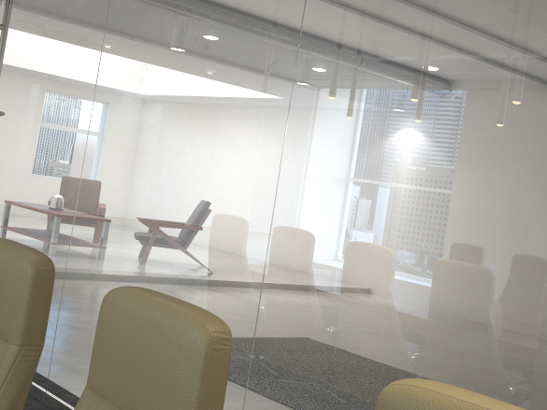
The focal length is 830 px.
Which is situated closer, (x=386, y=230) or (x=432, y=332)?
(x=432, y=332)

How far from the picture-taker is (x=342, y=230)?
384 centimetres

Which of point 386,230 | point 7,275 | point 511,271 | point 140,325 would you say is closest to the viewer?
point 140,325

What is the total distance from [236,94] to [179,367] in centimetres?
295

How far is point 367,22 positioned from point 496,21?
0.71m

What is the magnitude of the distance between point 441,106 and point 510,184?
0.48 metres

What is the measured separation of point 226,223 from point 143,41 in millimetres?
1530

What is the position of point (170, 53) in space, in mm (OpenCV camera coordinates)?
(-632, -930, 5032)

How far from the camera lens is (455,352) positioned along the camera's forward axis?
3.33m

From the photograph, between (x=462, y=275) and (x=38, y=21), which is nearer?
(x=462, y=275)

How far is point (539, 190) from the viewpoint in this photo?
10.3 feet

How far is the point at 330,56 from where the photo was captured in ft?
13.2

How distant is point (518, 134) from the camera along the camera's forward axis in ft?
10.5

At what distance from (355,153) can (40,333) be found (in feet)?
6.31

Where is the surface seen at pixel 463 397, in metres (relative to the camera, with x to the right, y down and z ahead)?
(0.30, 0.30, 1.33)

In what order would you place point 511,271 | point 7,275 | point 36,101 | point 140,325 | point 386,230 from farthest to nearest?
point 36,101 → point 386,230 → point 511,271 → point 7,275 → point 140,325

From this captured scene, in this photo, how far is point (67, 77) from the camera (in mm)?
5989

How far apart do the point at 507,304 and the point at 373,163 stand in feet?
2.96

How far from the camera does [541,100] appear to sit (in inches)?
124

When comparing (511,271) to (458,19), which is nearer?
(511,271)

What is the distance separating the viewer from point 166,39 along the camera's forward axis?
5.08 m

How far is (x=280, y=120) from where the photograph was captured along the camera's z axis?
423 cm

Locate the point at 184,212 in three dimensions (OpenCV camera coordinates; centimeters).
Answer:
(-51, 4, 475)
